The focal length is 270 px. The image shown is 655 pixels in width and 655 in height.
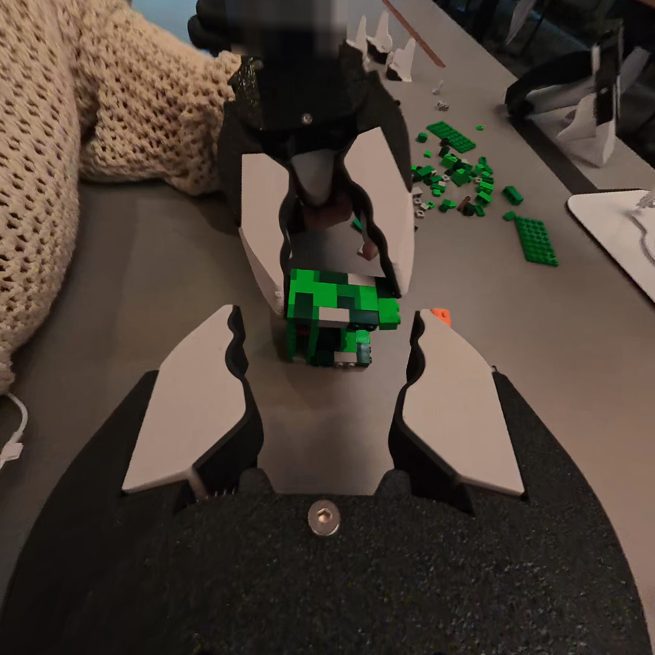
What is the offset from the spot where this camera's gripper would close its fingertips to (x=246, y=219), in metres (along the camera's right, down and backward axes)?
(-0.044, -0.049, -0.005)

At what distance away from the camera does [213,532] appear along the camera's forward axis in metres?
0.047

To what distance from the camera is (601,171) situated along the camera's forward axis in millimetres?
385

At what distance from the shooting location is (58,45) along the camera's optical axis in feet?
0.608

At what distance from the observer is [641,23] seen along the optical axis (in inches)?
48.41

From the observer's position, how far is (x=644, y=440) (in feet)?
0.663

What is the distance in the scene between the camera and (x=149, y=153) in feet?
0.774

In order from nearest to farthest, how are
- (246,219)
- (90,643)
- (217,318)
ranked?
(90,643) → (217,318) → (246,219)

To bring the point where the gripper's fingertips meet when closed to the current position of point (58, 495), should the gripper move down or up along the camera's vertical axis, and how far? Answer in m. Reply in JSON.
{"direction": "down", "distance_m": 0.043}

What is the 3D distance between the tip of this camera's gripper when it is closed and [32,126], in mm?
206

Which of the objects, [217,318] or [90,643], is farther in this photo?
[217,318]

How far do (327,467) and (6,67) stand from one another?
302mm

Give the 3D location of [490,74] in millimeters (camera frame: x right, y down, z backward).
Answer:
(339, -526, -572)

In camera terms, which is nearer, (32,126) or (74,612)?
(74,612)

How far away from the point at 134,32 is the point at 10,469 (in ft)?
1.025

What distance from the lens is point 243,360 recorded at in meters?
0.107

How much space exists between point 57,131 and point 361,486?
29.0cm

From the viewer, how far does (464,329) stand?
0.752 feet

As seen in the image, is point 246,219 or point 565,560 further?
point 246,219

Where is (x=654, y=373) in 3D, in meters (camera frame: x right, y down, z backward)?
(0.276, 0.039, -0.232)

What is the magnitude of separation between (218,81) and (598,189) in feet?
1.527

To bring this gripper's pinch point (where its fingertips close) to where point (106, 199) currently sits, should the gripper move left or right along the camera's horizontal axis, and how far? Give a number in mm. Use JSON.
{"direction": "left", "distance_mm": 197}

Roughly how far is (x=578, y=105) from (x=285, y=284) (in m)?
0.511

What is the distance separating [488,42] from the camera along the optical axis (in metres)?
2.694

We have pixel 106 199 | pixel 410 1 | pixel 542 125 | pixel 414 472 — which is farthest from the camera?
pixel 410 1

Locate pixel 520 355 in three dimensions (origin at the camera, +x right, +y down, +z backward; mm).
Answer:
(157, 23, -223)

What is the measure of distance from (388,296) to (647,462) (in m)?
0.226
